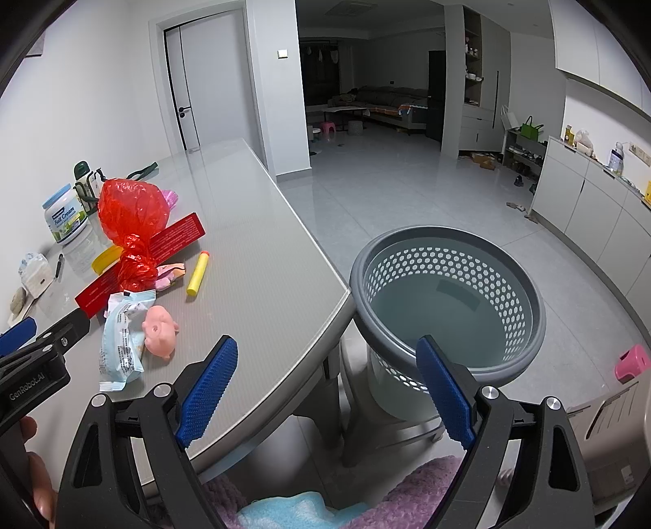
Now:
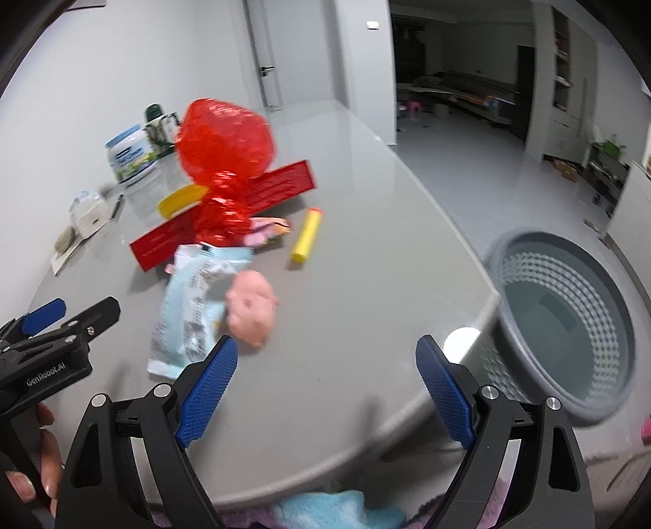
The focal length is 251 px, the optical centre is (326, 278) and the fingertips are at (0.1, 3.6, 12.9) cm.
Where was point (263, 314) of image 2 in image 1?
[165, 334]
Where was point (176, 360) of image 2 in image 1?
[117, 377]
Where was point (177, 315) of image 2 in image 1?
[112, 344]
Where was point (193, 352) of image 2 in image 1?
[126, 368]
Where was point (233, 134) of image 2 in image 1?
[134, 205]
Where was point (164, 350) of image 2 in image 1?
[107, 371]
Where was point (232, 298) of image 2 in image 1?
[145, 327]
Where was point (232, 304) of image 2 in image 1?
[145, 330]
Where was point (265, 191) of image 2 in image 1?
[165, 244]
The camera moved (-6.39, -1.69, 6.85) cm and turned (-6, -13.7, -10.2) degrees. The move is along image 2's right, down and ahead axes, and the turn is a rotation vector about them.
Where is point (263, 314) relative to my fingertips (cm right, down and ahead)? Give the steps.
In image 1: (165, 334)
Lens distortion: too large to triangulate
Depth by eye ~ 16.4 cm
Right of the camera ~ -4.2 cm
Down from the camera ~ 2.5 cm
Offset = (right, down, depth) - fingertips = (-4.2, 2.5, 16.4) - (0.1, 3.6, 12.9) = (-4.3, -1.1, 3.5) cm
Would the fingertips close on that exact spot? no
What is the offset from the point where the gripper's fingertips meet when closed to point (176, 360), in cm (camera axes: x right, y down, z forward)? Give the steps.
In image 1: (117, 377)
Lens distortion: too large to triangulate
Depth by eye ~ 15.6 cm
Right of the camera ~ -11.2 cm
Down from the camera ~ 6.2 cm
Offset = (right, down, depth) - fingertips = (-11.2, 6.2, 15.6) - (0.1, 3.6, 12.9) = (-11.3, 2.6, 2.7) cm
Would the fingertips close on that exact spot? no
